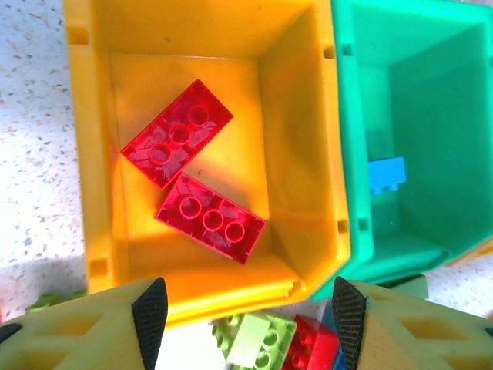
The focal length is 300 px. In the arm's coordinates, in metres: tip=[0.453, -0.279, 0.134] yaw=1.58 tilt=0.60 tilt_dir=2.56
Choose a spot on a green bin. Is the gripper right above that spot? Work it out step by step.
Green bin: pixel (404, 247)
Where the gripper would land: (195, 243)
Error right in the picture ≈ 0.156 m
Error up in the picture ≈ -0.010 m
Picture right, in the arm's axes = (cos(yaw), sin(yaw)) = (cos(1.58), sin(1.58)) = (-0.009, 1.000)
Picture up, in the arm's axes = (-sin(yaw), cos(yaw)) = (-1.000, -0.009)
Move = error right × picture right + error up × picture up = 0.156 × (-0.009, 1.000) + (-0.010) × (-1.000, -0.009) = (0.009, 0.156) m
Goal = tip + move = (0.453, -0.279) + (0.009, 0.156) = (0.462, -0.123) m
Distance to move = √(0.009² + 0.156²) = 0.156 m
Lined up (within 0.02 m)? 0.156 ≥ 0.02, so no
